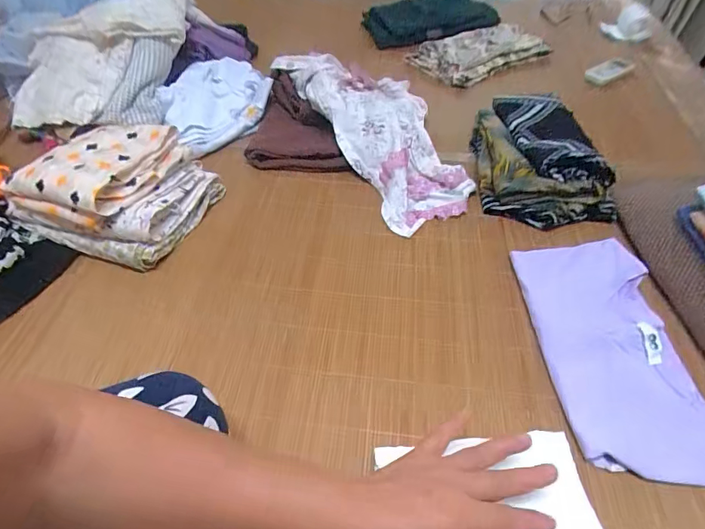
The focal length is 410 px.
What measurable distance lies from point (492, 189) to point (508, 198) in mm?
31

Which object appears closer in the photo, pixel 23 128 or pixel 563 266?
pixel 563 266

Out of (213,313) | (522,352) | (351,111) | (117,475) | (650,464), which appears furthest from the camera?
(351,111)

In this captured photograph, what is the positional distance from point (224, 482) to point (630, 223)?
70.2 cm

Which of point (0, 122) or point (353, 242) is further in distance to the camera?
point (0, 122)

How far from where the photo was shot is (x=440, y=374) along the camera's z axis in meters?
0.490

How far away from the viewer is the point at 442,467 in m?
0.328

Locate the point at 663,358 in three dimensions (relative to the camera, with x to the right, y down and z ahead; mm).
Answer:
(364, 110, 473)

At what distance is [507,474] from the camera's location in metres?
0.333

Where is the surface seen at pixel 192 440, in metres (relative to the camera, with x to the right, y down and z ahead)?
(-0.111, 0.122, 0.282)

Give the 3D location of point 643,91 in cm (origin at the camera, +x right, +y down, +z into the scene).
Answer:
(71.9, -42.8, 100.0)

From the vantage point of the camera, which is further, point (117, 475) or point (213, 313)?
point (213, 313)

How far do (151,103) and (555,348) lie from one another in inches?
33.91

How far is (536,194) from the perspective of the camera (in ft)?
2.124

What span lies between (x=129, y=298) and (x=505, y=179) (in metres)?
0.607

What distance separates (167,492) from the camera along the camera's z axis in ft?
0.867

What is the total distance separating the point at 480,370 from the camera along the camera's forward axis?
1.599ft

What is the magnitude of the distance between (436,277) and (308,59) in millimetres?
560

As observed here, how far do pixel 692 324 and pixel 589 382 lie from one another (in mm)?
156

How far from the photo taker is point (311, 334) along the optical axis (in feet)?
1.755

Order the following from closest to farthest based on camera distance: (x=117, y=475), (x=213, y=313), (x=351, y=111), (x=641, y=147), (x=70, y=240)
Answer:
(x=117, y=475) → (x=213, y=313) → (x=70, y=240) → (x=351, y=111) → (x=641, y=147)

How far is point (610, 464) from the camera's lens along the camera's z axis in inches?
16.17

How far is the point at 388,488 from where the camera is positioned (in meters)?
0.308
